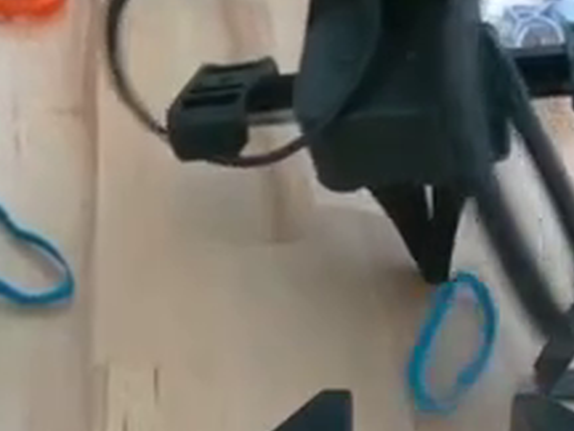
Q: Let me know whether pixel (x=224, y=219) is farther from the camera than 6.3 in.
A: yes
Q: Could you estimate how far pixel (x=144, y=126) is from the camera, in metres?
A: 0.392 m
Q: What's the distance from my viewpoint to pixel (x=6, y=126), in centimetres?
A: 37.3 cm
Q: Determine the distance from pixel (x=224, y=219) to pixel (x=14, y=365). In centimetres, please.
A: 11.0 cm
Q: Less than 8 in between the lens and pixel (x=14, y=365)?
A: no
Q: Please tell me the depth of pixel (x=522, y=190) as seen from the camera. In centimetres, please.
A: 43.4 cm
